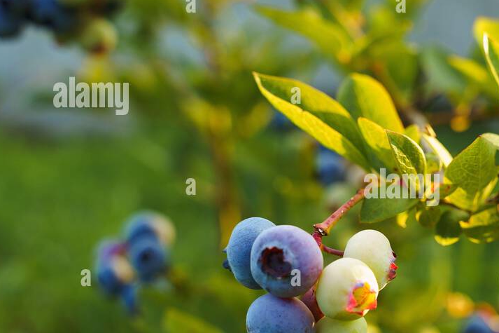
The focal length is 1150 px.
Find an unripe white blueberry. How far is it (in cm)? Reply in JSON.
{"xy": [346, 289], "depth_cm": 20.1}
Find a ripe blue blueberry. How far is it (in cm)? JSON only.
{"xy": [285, 261], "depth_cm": 20.0}
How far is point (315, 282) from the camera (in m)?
0.207
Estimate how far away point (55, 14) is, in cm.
30.7
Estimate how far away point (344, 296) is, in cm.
20.1
